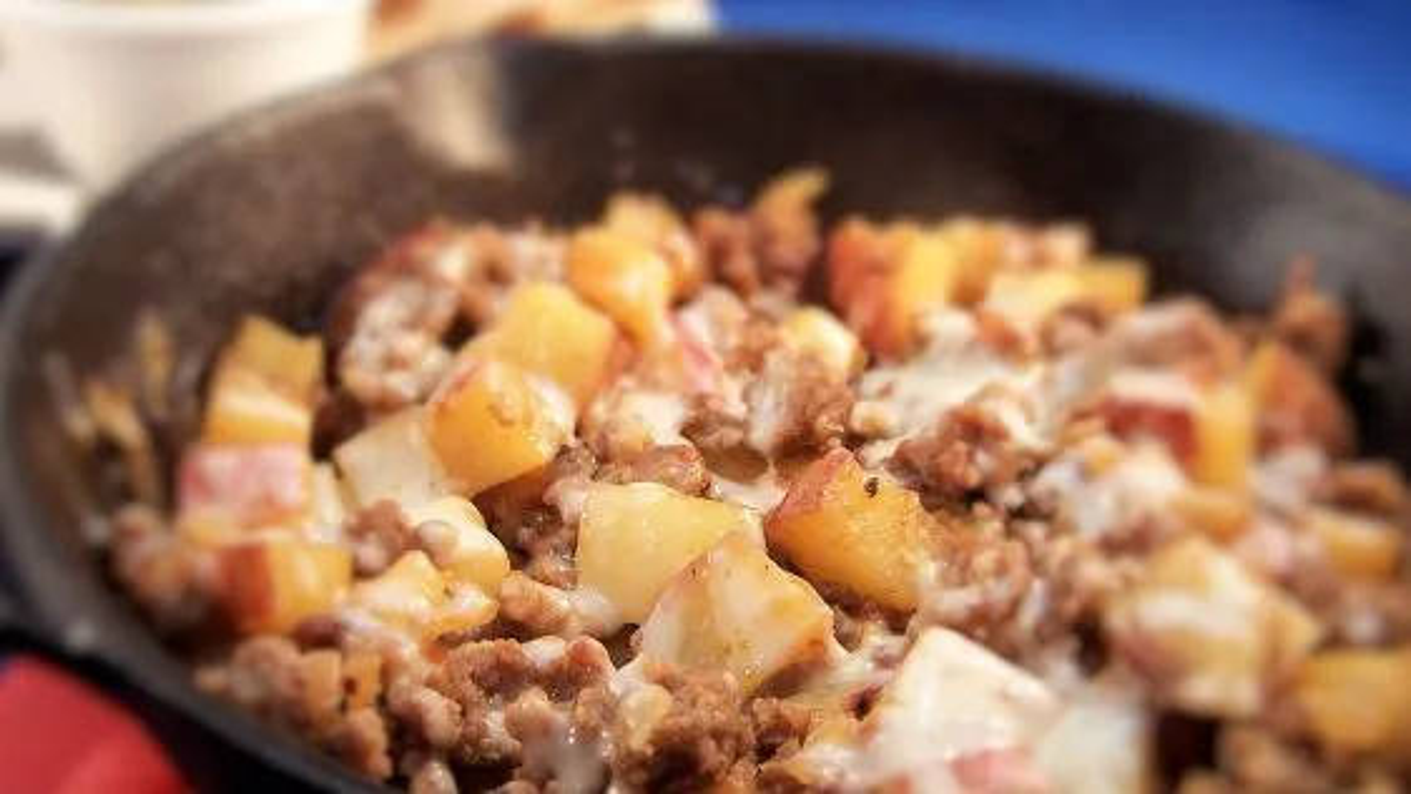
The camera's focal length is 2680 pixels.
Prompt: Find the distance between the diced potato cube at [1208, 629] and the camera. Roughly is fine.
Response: about 32 cm

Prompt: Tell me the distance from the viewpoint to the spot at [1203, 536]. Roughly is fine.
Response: about 33 cm

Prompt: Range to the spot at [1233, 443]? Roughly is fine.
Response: about 36 cm

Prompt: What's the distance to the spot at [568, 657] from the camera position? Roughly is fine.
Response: about 40 cm

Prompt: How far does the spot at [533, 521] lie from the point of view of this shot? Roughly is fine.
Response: about 42 cm

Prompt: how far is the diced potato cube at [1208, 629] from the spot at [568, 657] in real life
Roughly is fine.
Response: about 12 cm

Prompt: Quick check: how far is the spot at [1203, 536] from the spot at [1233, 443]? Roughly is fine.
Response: about 3 cm

